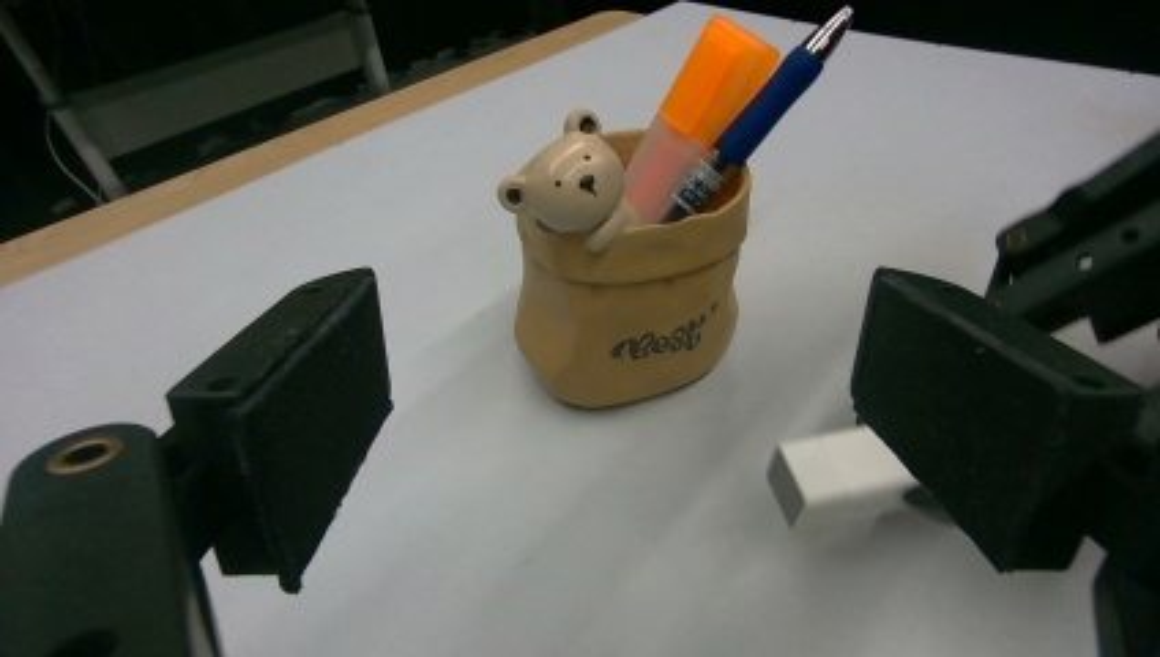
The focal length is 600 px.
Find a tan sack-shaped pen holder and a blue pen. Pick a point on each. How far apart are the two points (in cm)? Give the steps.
Tan sack-shaped pen holder: pixel (625, 310), depth ≈ 19.1 cm
Blue pen: pixel (800, 69), depth ≈ 17.8 cm
Difference across the image ≈ 8.9 cm
Depth difference = 19.1 − 17.8 = 1.3 cm
Total distance = √(difference across the image² + depth difference²) = √(8.9² + 1.3²) = 9.0 cm
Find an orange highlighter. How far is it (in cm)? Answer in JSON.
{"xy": [731, 61], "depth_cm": 18.2}
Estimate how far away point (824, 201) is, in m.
0.32
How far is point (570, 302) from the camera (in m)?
0.19
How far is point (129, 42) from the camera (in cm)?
157.2
